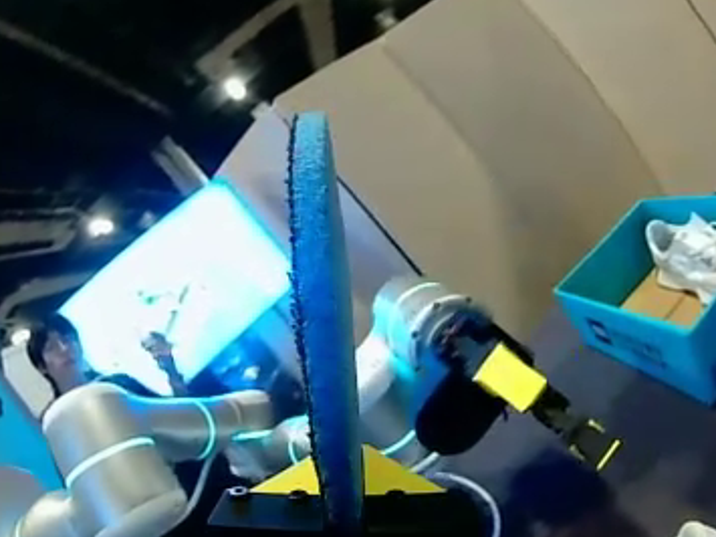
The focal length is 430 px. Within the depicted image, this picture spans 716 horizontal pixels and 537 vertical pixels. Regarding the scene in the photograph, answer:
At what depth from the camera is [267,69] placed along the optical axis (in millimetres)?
4935

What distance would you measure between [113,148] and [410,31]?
13.549ft

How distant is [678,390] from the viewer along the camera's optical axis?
18.80 inches

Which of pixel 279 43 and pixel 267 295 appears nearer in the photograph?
pixel 267 295

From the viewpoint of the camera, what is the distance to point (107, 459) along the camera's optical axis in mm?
352

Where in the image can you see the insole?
[321,321]

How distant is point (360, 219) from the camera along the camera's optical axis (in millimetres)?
1879

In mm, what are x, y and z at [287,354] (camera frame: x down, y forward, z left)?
(458, 2221, 378)

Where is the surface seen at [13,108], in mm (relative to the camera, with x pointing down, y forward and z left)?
(-1687, 2996, 3441)

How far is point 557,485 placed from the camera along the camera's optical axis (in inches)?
20.68

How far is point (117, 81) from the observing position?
3.860 meters

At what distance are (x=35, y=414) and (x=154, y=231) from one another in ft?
5.010

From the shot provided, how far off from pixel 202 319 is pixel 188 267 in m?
0.246

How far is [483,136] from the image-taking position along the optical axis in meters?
1.990

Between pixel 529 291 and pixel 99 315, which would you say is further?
pixel 529 291

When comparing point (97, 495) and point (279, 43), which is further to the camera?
point (279, 43)

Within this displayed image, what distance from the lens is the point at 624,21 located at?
1537mm

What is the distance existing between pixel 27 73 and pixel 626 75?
4768mm
